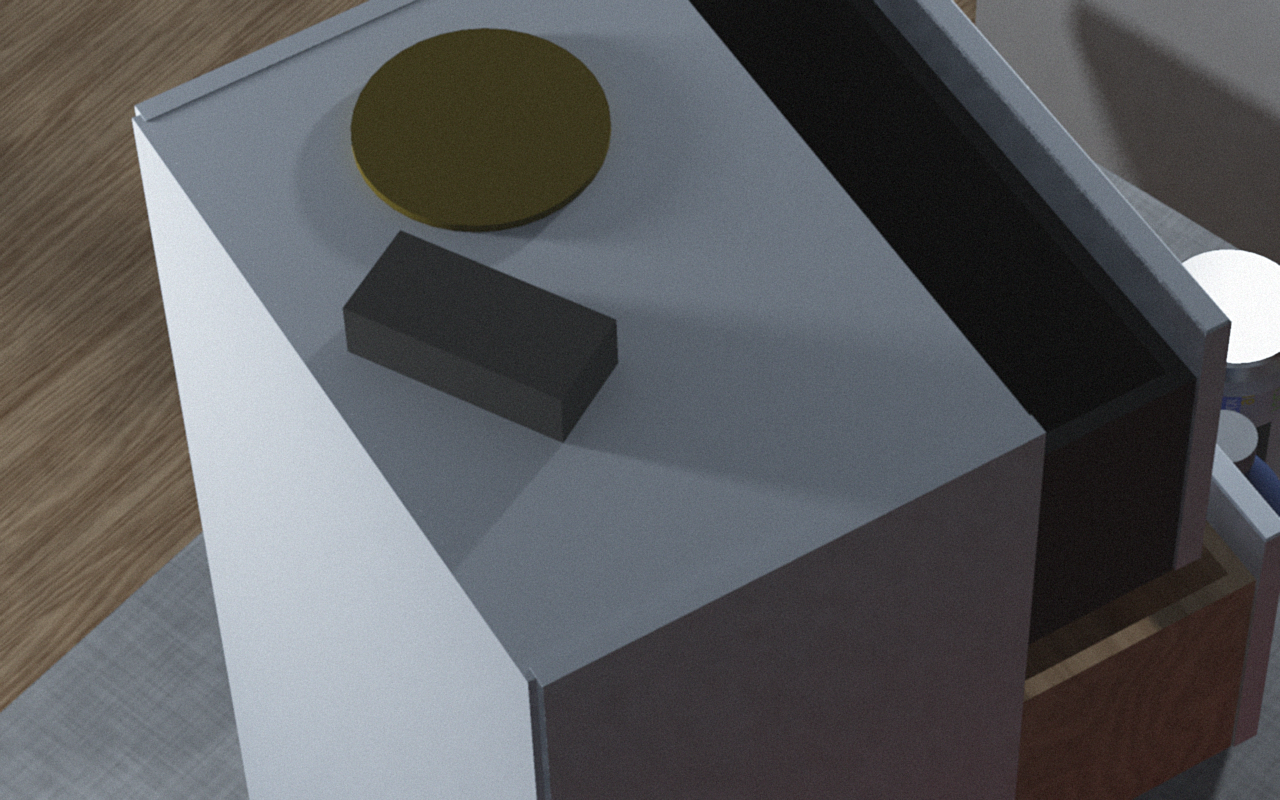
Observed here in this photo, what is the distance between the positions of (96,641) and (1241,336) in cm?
57.0

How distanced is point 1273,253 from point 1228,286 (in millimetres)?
485

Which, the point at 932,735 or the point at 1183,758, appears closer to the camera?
the point at 932,735

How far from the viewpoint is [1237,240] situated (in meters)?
2.590

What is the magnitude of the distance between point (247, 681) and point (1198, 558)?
45.0cm

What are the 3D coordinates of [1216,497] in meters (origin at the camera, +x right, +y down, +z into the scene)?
(0.234, 0.040, 1.797)

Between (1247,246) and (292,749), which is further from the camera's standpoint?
(1247,246)

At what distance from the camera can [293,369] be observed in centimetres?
163.4

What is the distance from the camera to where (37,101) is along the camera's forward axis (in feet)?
11.080

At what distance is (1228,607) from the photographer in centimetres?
180.2

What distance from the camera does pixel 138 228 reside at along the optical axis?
3.299 m

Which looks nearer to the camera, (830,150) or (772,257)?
(772,257)

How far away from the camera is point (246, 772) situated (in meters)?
2.054

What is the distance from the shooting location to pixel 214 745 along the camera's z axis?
211.5cm

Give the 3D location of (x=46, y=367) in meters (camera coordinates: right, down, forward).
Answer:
(-0.431, -0.024, 3.221)

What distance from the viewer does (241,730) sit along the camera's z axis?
202.1cm

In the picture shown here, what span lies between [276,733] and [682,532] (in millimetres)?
436
